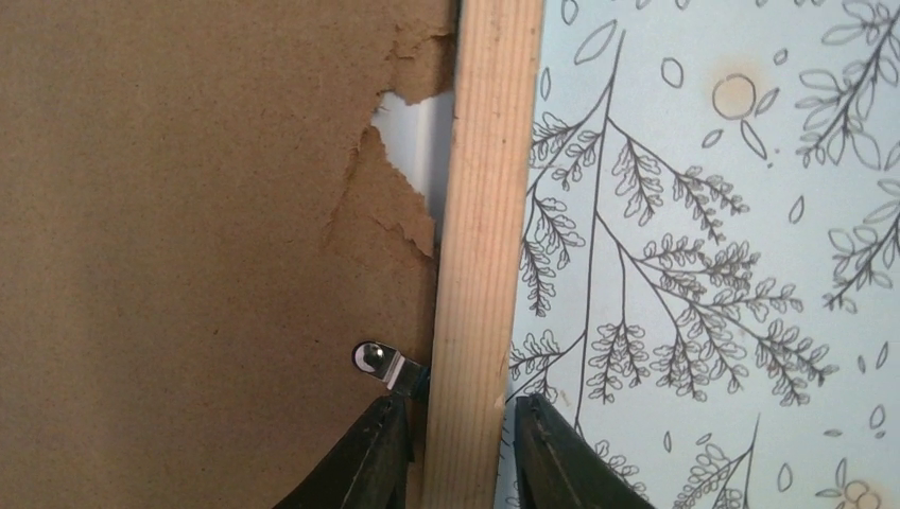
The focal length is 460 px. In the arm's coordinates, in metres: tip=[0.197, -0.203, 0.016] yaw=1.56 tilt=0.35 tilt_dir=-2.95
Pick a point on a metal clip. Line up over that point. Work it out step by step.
Metal clip: at (379, 361)
Where the gripper would land: (461, 417)
Offset right in the image ≈ -0.019 m
Offset up in the image ≈ 0.010 m
Image right, in the arm's axes = (cos(yaw), sin(yaw)) = (cos(1.56), sin(1.56)) = (0.011, 1.000)
Image up, in the arm's axes = (-sin(yaw), cos(yaw)) = (-1.000, 0.011)
Move = offset right × image right + offset up × image up = -0.019 × (0.011, 1.000) + 0.010 × (-1.000, 0.011) = (-0.010, -0.019) m
Goal = tip + move = (0.197, -0.203) + (-0.010, -0.019) = (0.187, -0.222) m
Distance to move = √((-0.010)² + (-0.019)²) = 0.021 m
Lined up before moving (within 0.02 m)? 0.021 ≥ 0.02, so no
